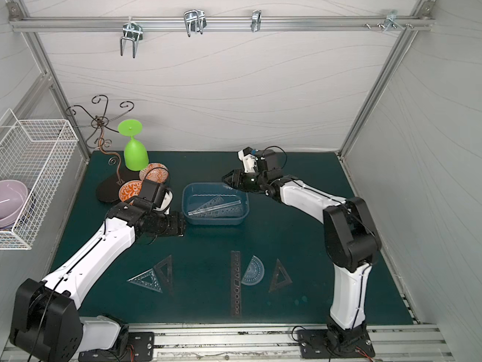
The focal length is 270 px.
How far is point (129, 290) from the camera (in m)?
0.865
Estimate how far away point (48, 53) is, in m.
0.909
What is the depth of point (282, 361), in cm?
73.8
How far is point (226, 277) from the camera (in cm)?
88.9
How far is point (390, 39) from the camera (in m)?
0.883
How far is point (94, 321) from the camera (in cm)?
56.4
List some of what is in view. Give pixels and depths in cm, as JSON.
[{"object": "metal double hook", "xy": [132, 30], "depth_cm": 79.4}, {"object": "metal wire hook", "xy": [195, 20], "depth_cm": 77.7}, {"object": "metal wire cup stand", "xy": [108, 189], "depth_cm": 107.4}, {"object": "green plastic goblet", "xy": [135, 158], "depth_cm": 92.1}, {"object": "aluminium top rail", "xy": [17, 24], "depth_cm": 78.6}, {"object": "brown small triangle ruler", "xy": [281, 278], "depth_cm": 87.8}]
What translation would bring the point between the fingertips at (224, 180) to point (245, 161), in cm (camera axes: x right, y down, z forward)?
6.4, -6.1, -6.1
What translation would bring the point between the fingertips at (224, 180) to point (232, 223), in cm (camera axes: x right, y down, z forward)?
3.1, 16.1, 3.5
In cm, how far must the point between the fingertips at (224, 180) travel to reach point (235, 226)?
18.1
